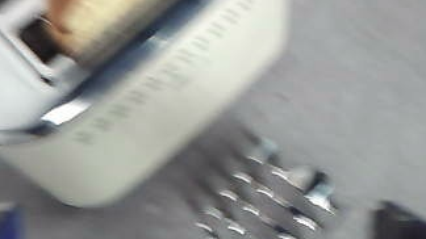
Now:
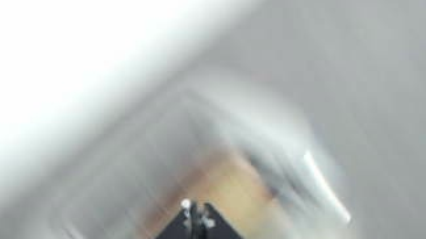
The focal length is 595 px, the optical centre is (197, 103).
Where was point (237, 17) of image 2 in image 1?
out of view
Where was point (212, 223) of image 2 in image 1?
on the gripper
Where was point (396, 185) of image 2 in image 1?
out of view
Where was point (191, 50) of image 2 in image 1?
out of view
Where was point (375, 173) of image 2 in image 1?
out of view
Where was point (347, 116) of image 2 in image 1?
out of view
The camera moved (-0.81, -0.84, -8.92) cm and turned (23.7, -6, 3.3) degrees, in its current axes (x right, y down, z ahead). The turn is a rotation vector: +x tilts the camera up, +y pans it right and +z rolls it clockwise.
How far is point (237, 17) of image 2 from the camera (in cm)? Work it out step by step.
In image 1: out of view, so can't triangulate
Estimated depth ≈ 92.0 cm
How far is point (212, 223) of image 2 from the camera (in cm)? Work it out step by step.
In image 1: it moves with the camera, so can't triangulate
Estimated depth ≈ 11.8 cm
